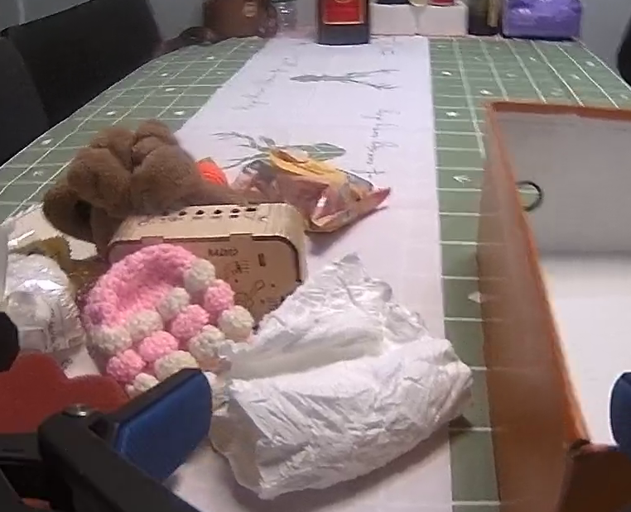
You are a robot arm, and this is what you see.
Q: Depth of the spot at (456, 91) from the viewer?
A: 31.1 inches
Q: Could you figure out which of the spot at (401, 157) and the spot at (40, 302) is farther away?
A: The spot at (401, 157)
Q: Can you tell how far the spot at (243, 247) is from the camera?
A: 13.4 inches
